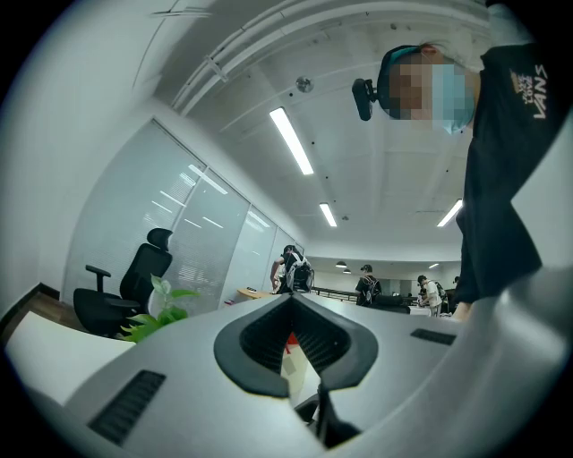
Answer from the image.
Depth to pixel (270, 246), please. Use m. About 3.254 metres from the camera.
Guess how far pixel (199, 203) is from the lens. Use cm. It's 177.6 centimetres away.
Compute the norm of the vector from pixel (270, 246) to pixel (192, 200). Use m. The distance is about 2.017 metres.
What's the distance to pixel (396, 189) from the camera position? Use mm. The camera is 2972 millimetres from pixel (396, 189).
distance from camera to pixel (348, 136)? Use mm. Its depth is about 2216 millimetres.
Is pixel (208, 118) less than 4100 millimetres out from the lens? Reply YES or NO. YES
